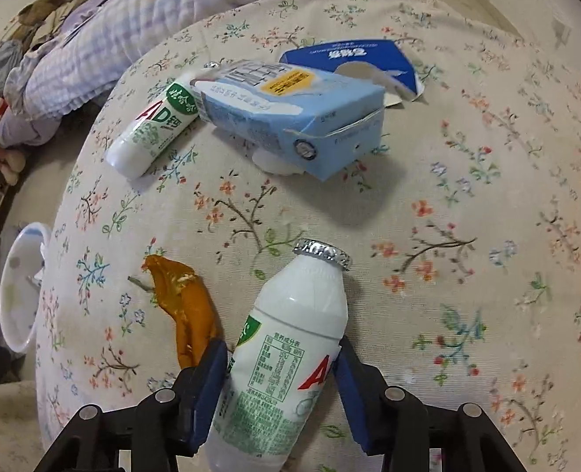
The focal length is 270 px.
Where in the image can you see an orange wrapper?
(186,309)

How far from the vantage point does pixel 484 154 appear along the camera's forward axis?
142 mm

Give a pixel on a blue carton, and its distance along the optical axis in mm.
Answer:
[291, 114], 104 mm

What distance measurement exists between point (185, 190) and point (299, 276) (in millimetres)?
115

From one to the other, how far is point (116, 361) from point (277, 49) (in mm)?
291

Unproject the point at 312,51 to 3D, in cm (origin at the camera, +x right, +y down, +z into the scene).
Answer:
(1.9, -14.7, 17.8)

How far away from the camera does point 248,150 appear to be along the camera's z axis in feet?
0.58

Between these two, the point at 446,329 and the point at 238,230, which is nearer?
the point at 446,329

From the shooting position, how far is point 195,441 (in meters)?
0.06

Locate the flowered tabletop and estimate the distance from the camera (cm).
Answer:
(475, 211), 13.1 cm

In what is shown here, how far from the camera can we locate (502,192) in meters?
0.13

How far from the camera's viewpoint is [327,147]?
107mm

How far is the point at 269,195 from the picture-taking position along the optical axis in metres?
0.16

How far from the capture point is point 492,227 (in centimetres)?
12.6

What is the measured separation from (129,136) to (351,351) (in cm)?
20.0

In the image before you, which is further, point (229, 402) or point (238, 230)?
point (238, 230)

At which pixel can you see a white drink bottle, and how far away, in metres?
[291, 353], 0.092 metres

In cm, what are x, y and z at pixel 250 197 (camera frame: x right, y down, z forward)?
(-2.4, -2.4, 16.3)

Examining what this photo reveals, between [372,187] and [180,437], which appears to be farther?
[372,187]

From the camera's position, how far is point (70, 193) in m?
0.23
